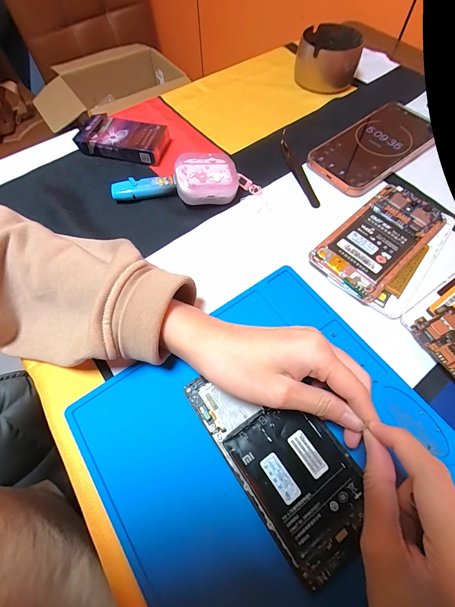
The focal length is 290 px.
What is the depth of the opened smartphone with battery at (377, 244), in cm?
28.7
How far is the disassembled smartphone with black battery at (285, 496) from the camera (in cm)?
20.7
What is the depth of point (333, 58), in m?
0.388
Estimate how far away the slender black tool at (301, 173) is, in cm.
34.2
